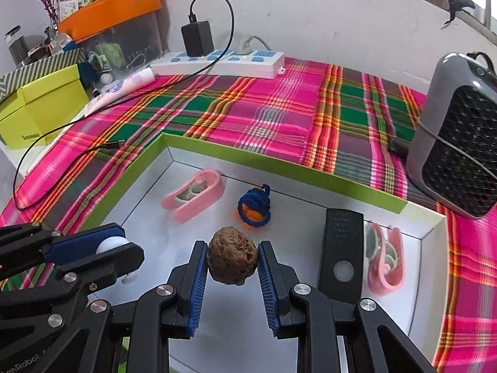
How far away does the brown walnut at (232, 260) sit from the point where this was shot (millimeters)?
104
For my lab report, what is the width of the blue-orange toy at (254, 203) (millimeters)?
23
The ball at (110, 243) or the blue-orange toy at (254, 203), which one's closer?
ball
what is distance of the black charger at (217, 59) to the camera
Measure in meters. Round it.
0.31
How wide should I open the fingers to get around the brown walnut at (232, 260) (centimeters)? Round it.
3
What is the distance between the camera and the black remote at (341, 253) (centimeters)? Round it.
11
